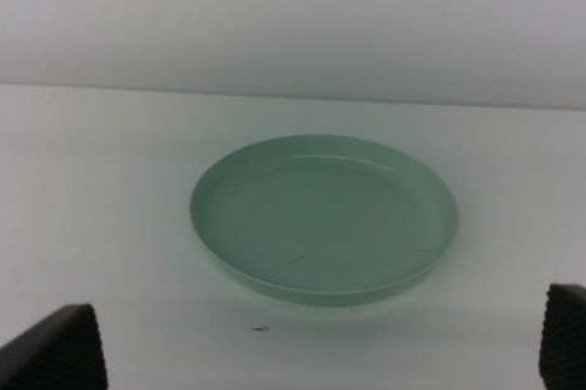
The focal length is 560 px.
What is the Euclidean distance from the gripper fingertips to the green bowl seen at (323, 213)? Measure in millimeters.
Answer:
300 mm
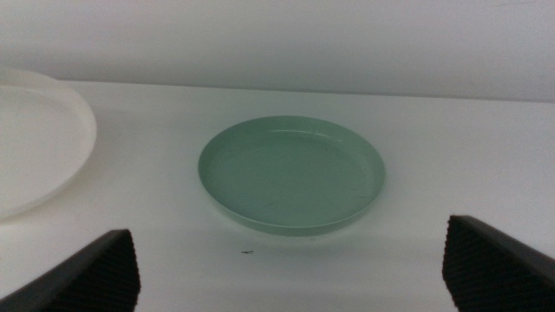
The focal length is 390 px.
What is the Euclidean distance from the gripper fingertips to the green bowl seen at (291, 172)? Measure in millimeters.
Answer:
299 mm
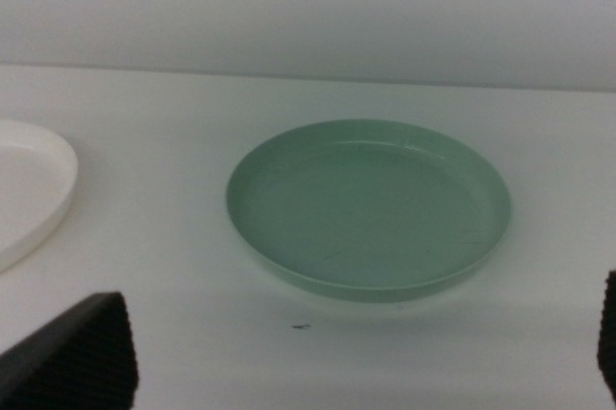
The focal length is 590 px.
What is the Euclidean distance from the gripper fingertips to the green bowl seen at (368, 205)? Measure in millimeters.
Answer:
299 mm
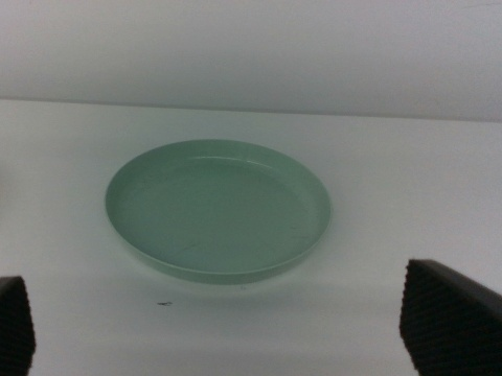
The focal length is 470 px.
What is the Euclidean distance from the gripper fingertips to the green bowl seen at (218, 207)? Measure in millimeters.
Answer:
297 mm
